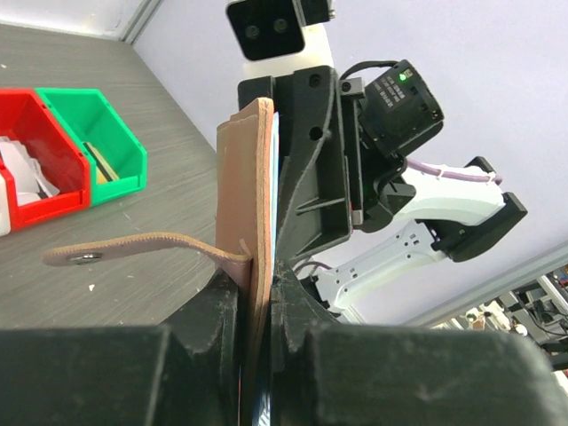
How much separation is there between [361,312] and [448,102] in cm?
52.5

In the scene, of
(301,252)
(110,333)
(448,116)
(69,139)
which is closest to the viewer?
(110,333)

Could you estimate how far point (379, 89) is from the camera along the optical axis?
28.9 cm

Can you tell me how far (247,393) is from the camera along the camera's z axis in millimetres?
97

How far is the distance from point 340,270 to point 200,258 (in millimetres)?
252

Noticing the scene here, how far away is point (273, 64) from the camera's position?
23.9cm

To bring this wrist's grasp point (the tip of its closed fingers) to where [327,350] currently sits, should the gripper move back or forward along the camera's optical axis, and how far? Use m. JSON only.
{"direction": "back", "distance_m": 0.113}

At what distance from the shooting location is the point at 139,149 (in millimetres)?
620

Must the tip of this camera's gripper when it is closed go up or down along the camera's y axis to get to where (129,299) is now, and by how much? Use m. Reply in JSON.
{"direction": "down", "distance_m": 0.105}

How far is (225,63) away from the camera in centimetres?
91.3

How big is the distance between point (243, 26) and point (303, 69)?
0.155ft

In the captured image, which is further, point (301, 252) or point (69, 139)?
point (69, 139)

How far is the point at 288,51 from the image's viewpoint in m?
0.23

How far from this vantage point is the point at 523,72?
0.73m

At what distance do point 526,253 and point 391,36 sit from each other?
519mm

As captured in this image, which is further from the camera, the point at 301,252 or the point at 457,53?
the point at 457,53

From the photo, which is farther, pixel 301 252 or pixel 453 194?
pixel 453 194

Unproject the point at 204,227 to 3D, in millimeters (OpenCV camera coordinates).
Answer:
(-159, 29, 756)

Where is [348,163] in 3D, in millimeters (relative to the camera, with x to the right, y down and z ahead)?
(39, -30, 240)

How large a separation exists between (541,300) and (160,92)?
1063 mm

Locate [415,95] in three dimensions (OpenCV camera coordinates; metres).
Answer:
(0.093, -0.083, 0.277)

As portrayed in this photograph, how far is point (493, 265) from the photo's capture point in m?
0.84

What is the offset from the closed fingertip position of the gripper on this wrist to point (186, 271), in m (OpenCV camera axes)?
(-0.155, 0.081, 0.500)

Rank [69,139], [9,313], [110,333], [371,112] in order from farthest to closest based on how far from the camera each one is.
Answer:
1. [69,139]
2. [9,313]
3. [371,112]
4. [110,333]

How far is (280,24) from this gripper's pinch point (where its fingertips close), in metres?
0.15

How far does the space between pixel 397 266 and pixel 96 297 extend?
0.43 metres

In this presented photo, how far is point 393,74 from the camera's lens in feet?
0.95
